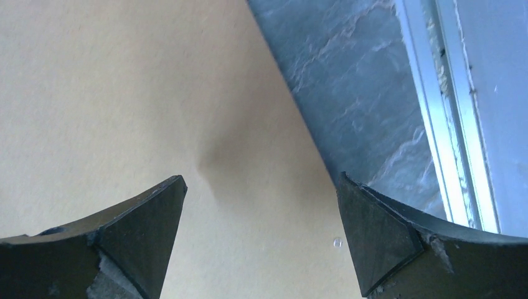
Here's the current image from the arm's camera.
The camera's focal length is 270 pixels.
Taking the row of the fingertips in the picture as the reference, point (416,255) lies below it.
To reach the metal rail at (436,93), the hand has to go right.
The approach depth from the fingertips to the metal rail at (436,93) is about 32 millimetres.
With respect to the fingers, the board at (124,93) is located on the left.
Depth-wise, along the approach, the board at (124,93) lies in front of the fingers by 53 millimetres.
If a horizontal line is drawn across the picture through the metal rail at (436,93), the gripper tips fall below it.
